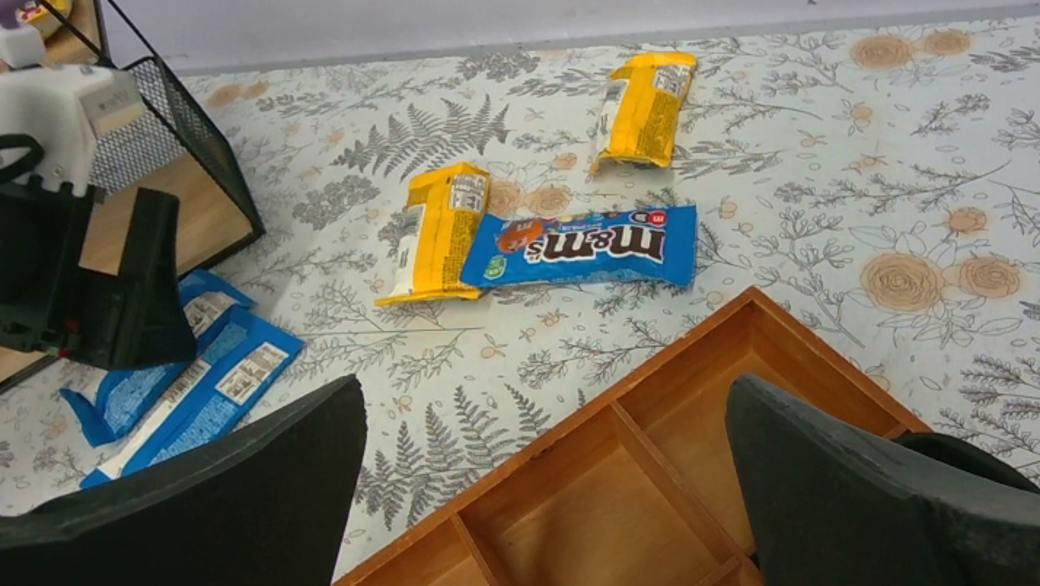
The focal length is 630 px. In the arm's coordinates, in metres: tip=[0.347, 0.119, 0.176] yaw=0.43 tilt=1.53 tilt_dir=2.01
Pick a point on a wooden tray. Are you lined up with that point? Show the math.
Wooden tray: pixel (581, 556)
Spot straight below the gripper: (645, 574)
Error right in the picture ~ -0.029 m
Error up in the picture ~ 0.010 m
Picture right, in the arm's axes = (cos(yaw), sin(yaw)) = (cos(0.43), sin(0.43)) = (0.909, 0.417)
Picture up, in the arm's axes = (-sin(yaw), cos(yaw)) = (-0.417, 0.909)
Move = error right * picture right + error up * picture up = -0.029 * (0.909, 0.417) + 0.010 * (-0.417, 0.909) = (-0.031, -0.003) m
Target = tip + move = (0.347, 0.119) + (-0.031, -0.003) = (0.316, 0.116) m
Length of the move = sqrt((-0.031)**2 + (-0.003)**2) = 0.031 m
Lined up (within 0.02 m)? 0.031 >= 0.02, so no
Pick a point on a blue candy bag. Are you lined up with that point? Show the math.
Blue candy bag: pixel (634, 245)
Spot straight below the gripper: (645, 574)
Error right in the picture ~ 0.013 m
Error up in the picture ~ 0.173 m
Picture right, in the arm's axes = (cos(yaw), sin(yaw)) = (cos(0.43), sin(0.43)) = (0.909, 0.417)
Picture up, in the arm's axes = (-sin(yaw), cos(yaw)) = (-0.417, 0.909)
Move = error right * picture right + error up * picture up = 0.013 * (0.909, 0.417) + 0.173 * (-0.417, 0.909) = (-0.060, 0.163) m
Target = tip + move = (0.347, 0.119) + (-0.060, 0.163) = (0.287, 0.282) m
Length of the move = sqrt((-0.060)**2 + 0.163**2) = 0.174 m
Lined up (within 0.02 m)? 0.174 >= 0.02, so no
